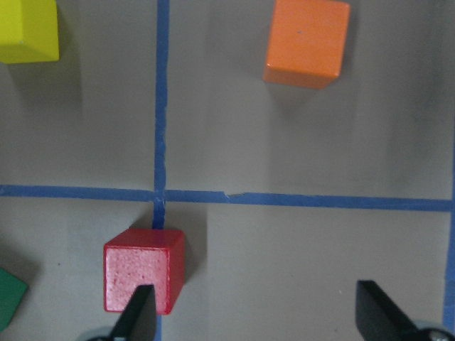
> How far does the camera sit from the red block? (in metres)
Its depth is about 0.231 m.
> how far left-right is the red block relative to the hand
(in metres)
0.074 m to the left, approximately.
> tcp to the green cube along the approach axis, how far
(in metres)
About 0.111 m.
> Am I to the right of the green cube, meaning I should slide left? Reply YES or NO.
YES
